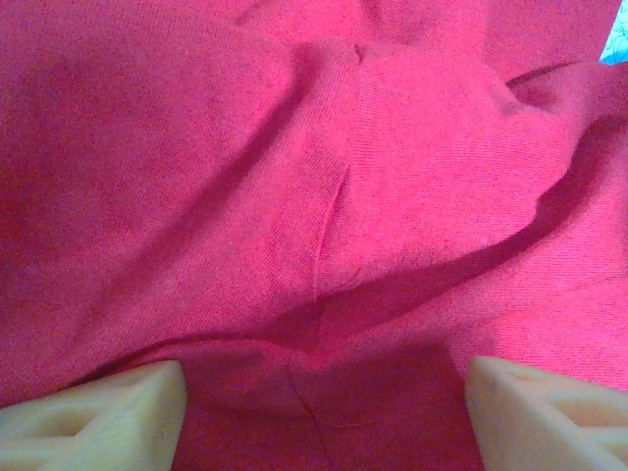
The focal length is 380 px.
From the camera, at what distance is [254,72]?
0.298ft

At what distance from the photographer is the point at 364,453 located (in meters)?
0.094

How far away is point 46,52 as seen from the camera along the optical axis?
8.5 centimetres

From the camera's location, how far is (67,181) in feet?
0.273

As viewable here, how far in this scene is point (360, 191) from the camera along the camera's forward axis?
0.093 meters

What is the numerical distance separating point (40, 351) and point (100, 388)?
0.048 feet

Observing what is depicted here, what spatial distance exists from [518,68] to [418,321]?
0.094 meters

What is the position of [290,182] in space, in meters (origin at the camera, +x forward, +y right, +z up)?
(0.089, -0.006, 0.013)

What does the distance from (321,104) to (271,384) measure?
6.8 centimetres

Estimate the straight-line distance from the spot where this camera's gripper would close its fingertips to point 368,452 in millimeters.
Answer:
22

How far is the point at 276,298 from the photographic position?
9.1 cm

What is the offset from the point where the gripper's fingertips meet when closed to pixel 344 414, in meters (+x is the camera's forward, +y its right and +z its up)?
(0.002, 0.005, -0.011)

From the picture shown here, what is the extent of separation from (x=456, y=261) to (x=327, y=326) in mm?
39

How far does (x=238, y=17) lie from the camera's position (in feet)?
0.370

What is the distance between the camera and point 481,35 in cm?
12.5

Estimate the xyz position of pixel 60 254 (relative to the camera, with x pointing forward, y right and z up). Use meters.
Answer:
(0.080, -0.055, -0.004)

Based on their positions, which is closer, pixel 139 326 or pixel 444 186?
pixel 139 326

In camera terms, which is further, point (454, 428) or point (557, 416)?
point (454, 428)

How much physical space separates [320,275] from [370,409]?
3.8cm

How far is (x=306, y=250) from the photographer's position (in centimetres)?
9.0

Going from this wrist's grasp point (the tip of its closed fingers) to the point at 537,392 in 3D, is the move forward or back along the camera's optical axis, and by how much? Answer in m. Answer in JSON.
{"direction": "back", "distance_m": 0.022}

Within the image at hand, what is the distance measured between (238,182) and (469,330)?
68mm

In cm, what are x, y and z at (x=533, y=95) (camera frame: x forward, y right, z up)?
(12.1, 6.9, 4.5)

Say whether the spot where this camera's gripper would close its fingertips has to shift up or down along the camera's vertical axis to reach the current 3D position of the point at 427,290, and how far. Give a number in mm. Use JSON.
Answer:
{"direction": "up", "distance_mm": 20}
